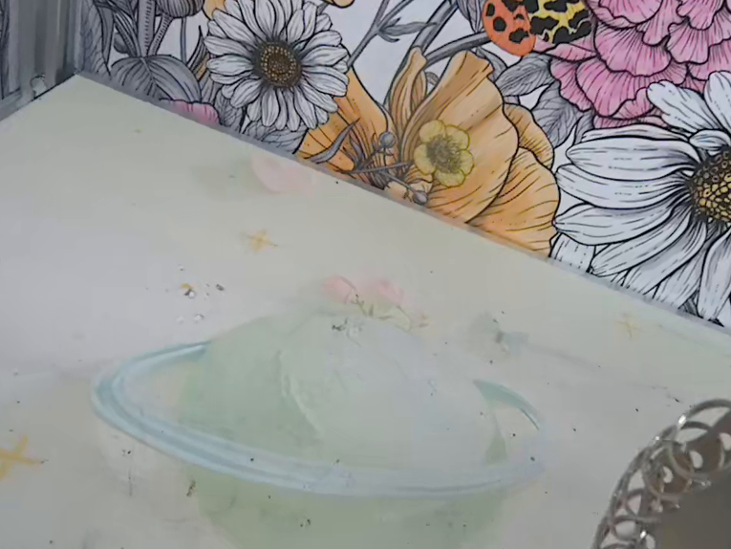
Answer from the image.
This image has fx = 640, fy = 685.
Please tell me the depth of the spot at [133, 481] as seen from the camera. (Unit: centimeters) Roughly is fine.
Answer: 33 cm
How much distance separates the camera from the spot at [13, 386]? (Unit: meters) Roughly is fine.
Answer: 0.35 m
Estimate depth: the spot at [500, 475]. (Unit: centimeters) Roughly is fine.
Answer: 39 cm
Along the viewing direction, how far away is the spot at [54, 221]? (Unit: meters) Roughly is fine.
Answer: 0.45 m
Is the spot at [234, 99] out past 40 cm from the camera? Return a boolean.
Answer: true
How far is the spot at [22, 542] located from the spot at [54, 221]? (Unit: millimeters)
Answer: 212 mm
